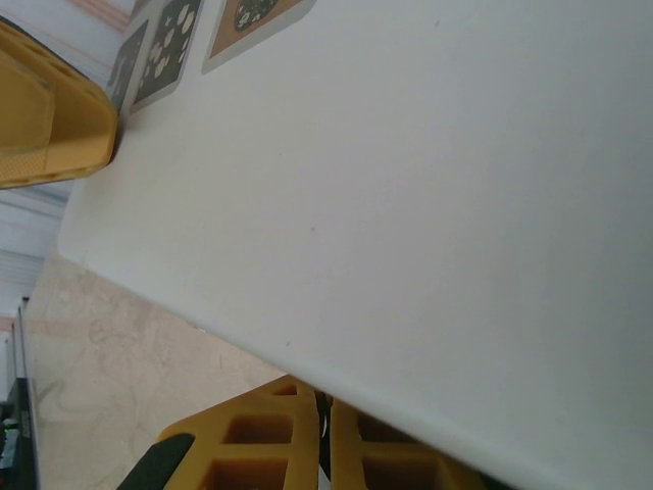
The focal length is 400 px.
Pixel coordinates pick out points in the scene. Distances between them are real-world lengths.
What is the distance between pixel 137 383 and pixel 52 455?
16.6cm

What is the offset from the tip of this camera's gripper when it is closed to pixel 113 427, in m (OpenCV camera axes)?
(-0.144, 0.092, 0.177)

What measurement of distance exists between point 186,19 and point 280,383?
9.6 cm

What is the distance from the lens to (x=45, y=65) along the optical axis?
0.116 meters

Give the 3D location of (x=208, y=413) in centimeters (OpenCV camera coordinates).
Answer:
(-2.1, 3.0, 7.1)

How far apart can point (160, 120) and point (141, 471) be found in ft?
0.260

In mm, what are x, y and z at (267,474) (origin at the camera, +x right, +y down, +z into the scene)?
(-9, 35, 60)

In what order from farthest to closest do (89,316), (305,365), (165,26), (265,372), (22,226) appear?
(22,226)
(89,316)
(265,372)
(165,26)
(305,365)

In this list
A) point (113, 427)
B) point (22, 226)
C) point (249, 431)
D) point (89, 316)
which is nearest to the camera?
point (249, 431)

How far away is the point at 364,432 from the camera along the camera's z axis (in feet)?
0.226

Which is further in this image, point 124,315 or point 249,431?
point 124,315

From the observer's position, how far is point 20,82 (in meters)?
0.088

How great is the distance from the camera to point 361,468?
56 millimetres

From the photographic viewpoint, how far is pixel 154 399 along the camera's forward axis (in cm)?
24.0

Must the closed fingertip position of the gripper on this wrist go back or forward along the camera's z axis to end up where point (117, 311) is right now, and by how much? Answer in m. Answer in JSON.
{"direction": "forward", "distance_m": 0.230}

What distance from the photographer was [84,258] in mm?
116

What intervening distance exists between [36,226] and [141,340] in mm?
503

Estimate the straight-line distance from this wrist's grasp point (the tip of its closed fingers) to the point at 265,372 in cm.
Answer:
8.7

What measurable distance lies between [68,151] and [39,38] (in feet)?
2.085

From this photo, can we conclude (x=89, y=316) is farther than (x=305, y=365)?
Yes

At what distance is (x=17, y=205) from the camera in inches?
24.31

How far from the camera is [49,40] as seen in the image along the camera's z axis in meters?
0.590

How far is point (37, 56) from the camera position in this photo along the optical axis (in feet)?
0.384

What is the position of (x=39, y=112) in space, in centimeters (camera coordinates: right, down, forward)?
(-6.6, -3.0, 9.2)

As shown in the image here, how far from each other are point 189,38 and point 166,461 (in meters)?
0.095

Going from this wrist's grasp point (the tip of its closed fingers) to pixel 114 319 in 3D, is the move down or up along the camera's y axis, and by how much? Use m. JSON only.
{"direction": "down", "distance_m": 0.028}

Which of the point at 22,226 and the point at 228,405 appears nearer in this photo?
the point at 228,405
